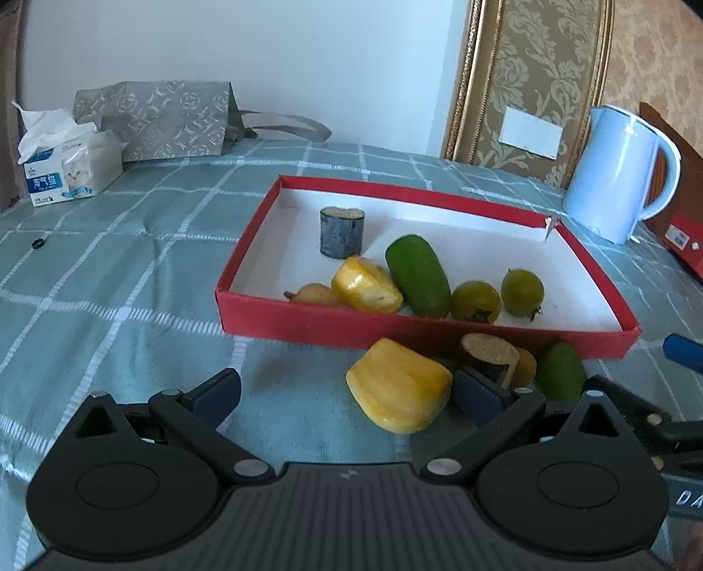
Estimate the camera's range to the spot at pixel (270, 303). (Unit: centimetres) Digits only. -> 16.7
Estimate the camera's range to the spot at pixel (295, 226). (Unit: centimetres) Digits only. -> 29.1
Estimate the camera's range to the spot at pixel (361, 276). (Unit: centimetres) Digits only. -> 19.9
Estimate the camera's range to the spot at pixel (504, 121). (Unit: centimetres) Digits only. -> 60.5
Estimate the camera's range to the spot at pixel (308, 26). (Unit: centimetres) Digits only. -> 54.2
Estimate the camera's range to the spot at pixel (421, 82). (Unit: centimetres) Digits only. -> 63.5
